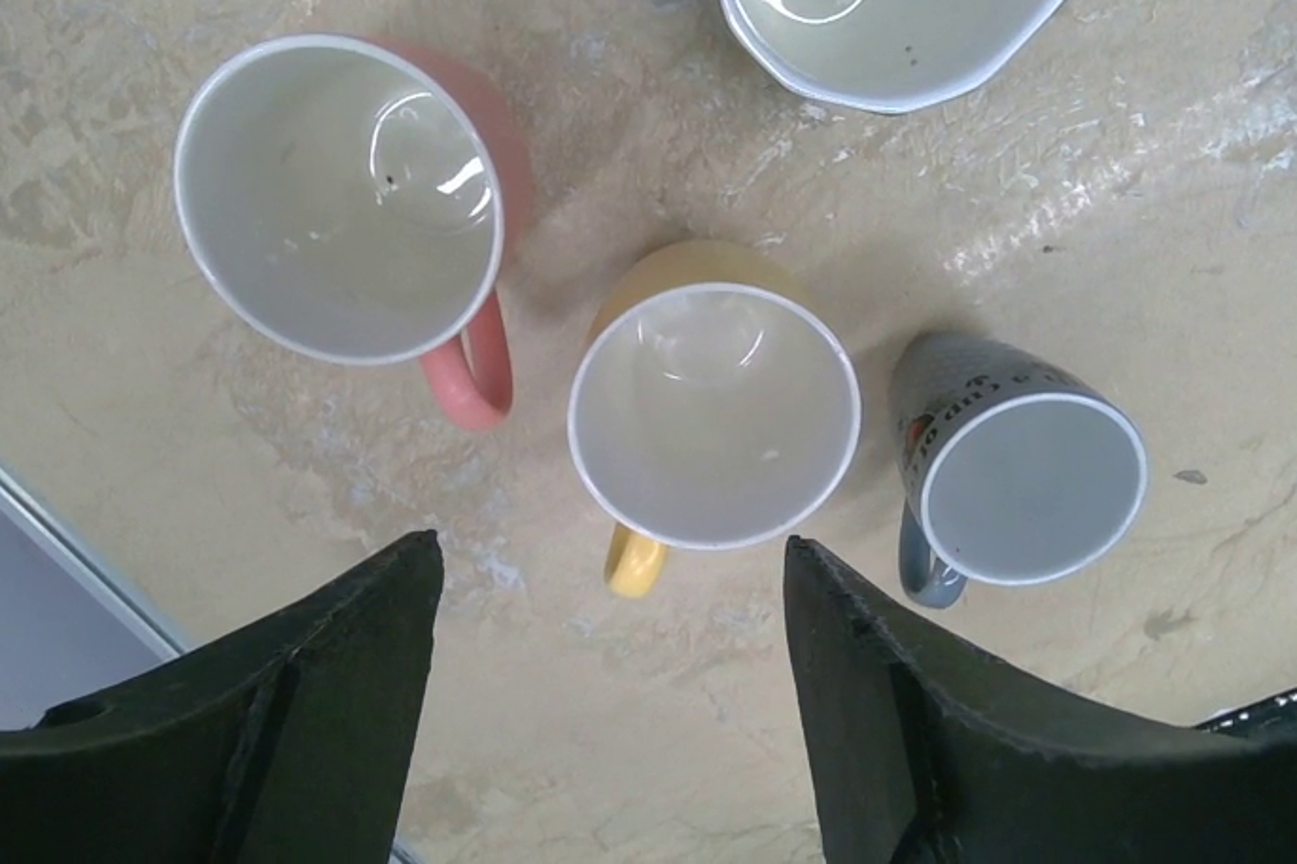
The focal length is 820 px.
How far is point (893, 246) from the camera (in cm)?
30.6
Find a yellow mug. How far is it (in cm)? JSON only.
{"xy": [711, 411], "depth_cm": 32.1}
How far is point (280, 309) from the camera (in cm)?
21.6
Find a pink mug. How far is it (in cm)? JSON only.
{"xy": [341, 193], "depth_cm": 26.0}
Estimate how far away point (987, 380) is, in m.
0.249
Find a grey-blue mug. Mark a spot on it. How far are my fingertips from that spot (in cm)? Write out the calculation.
Where the fingertips would meet: pixel (611, 551), depth ≈ 14.8 cm
Grey-blue mug: pixel (1023, 477), depth ≈ 27.9 cm
Forward = object depth - fingertip depth = 27.9 - 14.8 = 13.1 cm
Right of the fingertips ≈ 13.5 cm
Down from the fingertips ≈ -0.4 cm
Total distance = √(forward² + right² + down²) = √(13.1² + 13.5² + (-0.4)²) = 18.8 cm
